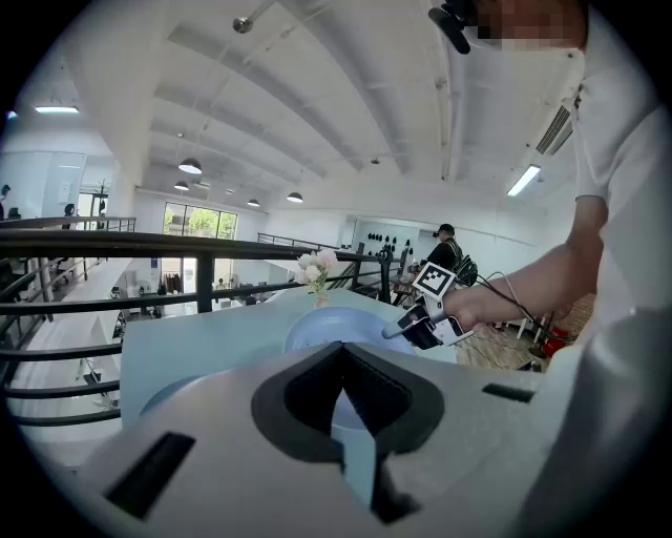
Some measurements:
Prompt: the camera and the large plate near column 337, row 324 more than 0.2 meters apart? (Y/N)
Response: Y.

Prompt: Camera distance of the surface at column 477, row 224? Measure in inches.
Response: 127.9 inches.

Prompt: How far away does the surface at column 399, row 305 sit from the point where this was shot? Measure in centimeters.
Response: 194.3 centimeters.

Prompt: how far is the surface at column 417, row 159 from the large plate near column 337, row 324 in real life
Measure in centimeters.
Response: 464.3 centimeters.

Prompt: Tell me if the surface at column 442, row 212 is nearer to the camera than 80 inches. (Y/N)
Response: N.

